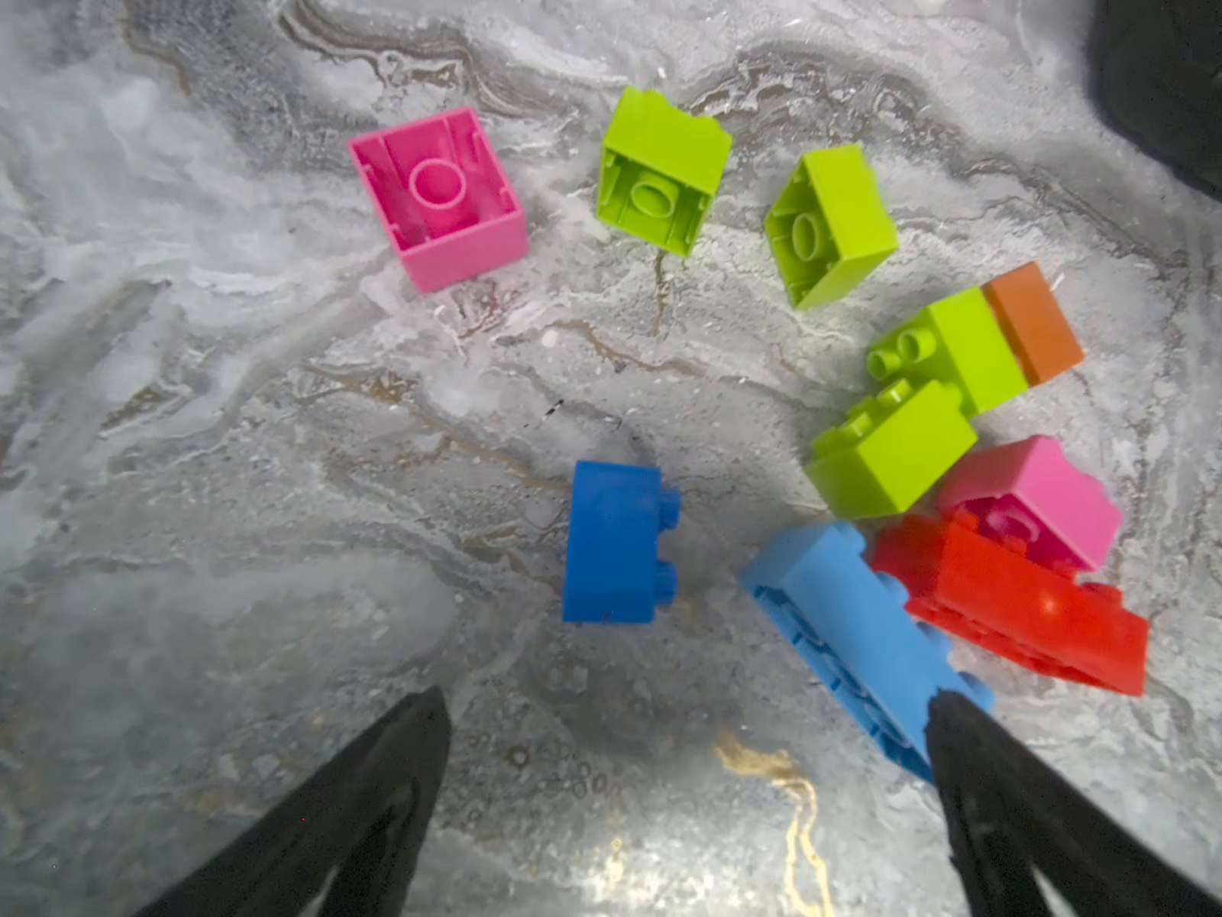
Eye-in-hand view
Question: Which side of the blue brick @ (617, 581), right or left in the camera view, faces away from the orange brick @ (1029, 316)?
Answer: left

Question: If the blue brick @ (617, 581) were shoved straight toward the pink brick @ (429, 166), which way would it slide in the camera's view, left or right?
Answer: left

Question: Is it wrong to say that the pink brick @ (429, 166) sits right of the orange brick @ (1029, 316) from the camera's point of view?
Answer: yes

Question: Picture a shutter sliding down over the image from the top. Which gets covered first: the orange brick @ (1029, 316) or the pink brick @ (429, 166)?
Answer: the pink brick

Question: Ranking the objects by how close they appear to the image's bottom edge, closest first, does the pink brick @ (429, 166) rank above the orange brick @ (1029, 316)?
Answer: no

